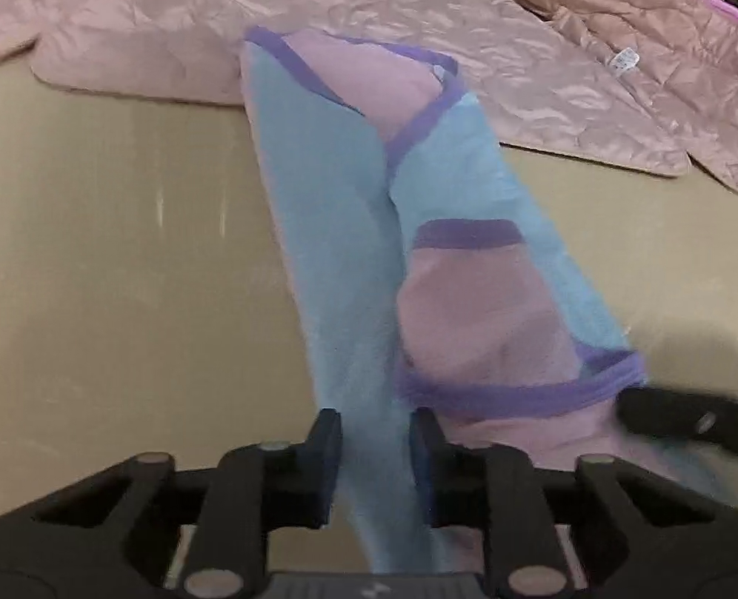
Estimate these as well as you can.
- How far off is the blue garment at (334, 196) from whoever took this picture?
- I'd say 260 millimetres.
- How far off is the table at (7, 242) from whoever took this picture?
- I'd say 206 millimetres.
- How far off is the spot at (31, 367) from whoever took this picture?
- I'd say 170 millimetres.
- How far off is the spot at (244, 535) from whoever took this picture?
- I'd say 73 millimetres.
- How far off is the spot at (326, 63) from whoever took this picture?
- I'd say 344 millimetres.
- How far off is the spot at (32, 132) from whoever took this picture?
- I'd say 261 millimetres.
